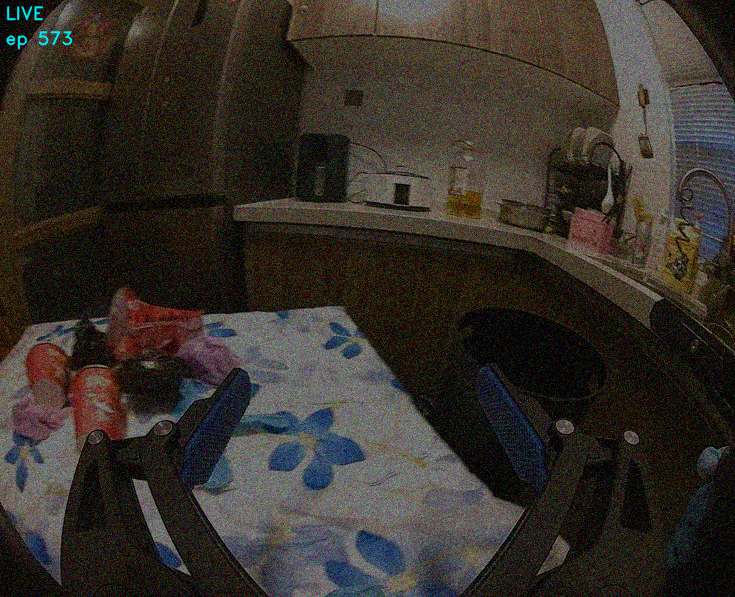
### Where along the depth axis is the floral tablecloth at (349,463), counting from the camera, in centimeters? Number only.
22.1

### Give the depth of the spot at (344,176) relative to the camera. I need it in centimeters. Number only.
113.1

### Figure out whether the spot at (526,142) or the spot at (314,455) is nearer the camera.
spot at (314,455)

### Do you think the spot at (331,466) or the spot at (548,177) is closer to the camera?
spot at (331,466)

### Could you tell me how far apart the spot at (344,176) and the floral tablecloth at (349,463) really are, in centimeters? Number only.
112.4

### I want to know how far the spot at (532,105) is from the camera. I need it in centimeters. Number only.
102.1

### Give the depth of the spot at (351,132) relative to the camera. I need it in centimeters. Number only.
121.4

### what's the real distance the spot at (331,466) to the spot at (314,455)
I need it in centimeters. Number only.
2.0

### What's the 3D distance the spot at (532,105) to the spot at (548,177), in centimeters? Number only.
40.9

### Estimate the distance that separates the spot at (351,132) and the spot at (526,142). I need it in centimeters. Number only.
90.2

